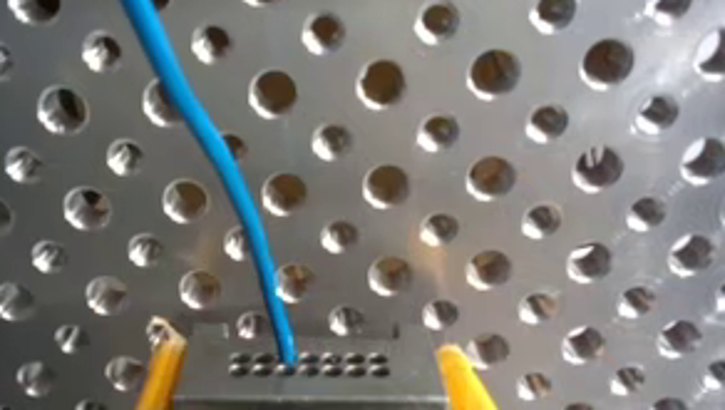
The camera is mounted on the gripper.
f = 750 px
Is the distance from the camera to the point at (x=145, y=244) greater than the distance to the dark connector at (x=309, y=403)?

Yes.

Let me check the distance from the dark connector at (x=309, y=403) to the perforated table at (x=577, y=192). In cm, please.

7.3 cm.

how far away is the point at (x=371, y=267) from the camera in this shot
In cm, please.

15.5 cm.

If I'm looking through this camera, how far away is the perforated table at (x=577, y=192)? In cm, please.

15.1 cm.

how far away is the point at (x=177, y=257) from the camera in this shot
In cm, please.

15.2 cm.

